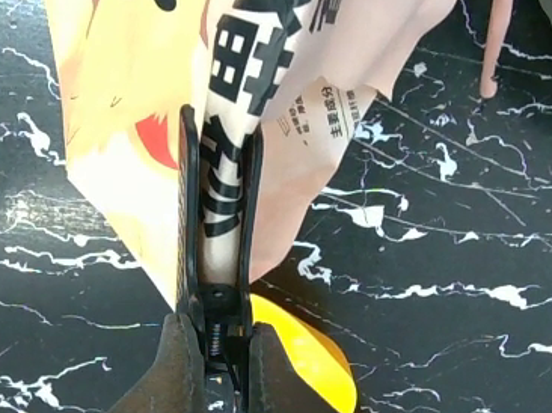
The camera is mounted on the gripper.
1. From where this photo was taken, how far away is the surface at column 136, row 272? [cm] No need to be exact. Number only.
32
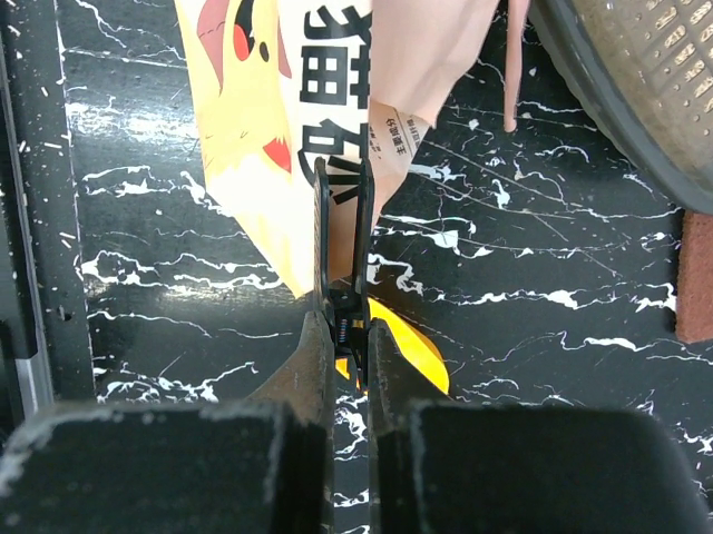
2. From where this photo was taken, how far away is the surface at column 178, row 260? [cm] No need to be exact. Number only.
31
